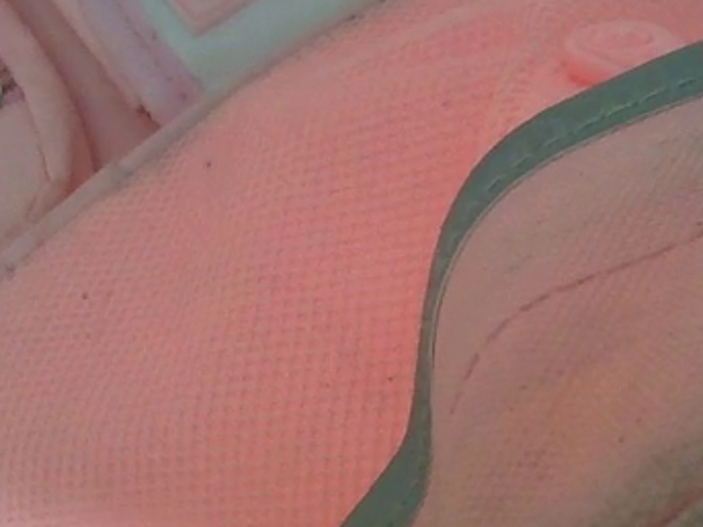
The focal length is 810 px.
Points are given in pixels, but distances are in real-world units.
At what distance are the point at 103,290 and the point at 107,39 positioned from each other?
0.072m

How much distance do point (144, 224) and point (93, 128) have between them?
0.041m

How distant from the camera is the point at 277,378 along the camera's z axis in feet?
0.602

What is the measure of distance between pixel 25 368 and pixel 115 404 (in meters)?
0.026

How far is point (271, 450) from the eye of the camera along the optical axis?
17.8 cm

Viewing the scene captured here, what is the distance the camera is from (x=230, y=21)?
22.5cm

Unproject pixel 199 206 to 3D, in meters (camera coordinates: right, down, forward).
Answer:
(-0.037, -0.014, 0.204)

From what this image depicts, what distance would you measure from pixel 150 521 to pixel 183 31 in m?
0.127

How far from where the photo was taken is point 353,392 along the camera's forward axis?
0.583 ft

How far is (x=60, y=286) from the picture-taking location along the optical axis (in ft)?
0.667

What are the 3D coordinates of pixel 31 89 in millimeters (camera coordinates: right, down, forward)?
(-85, -46, 229)

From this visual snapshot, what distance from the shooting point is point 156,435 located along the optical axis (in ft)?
0.597

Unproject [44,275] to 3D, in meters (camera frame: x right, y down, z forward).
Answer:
(-0.074, 0.003, 0.205)

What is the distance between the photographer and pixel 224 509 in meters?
0.176

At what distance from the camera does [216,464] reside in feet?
0.585

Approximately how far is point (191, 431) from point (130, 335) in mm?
30

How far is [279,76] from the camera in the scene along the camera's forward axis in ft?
0.692

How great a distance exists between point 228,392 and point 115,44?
0.104 m
